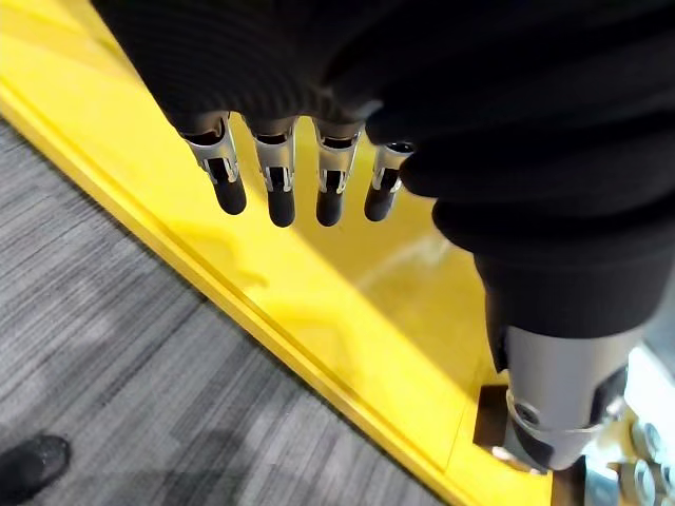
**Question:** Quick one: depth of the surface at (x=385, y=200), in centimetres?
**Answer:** About 16.3 cm.

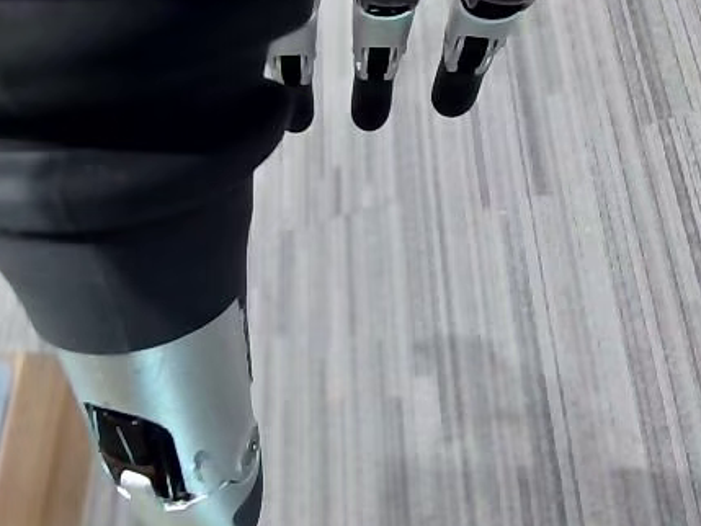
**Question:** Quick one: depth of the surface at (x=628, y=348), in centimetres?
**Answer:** About 55.0 cm.

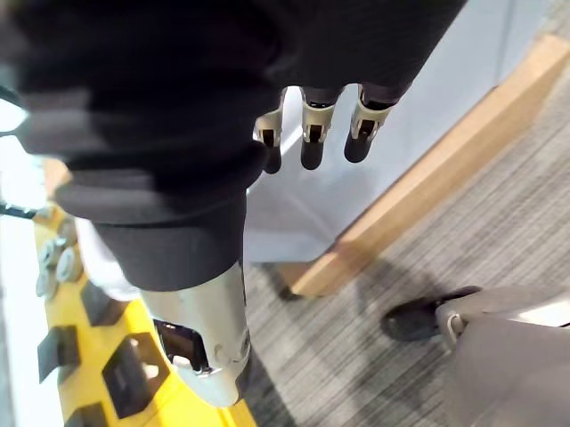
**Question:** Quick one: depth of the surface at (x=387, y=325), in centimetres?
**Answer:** About 53.5 cm.

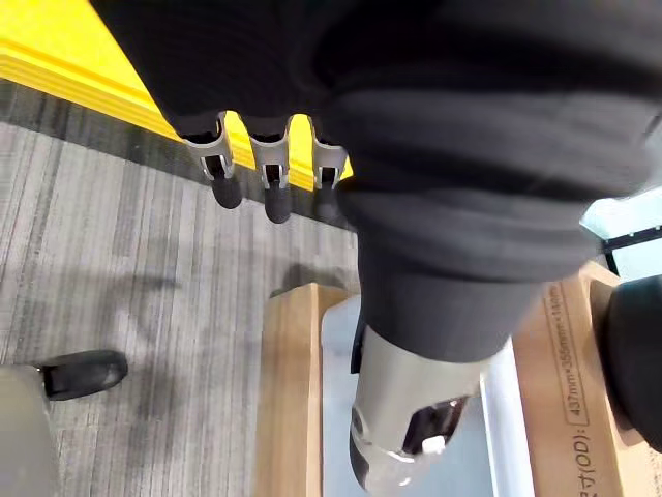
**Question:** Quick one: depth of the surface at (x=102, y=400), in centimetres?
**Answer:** About 48.5 cm.

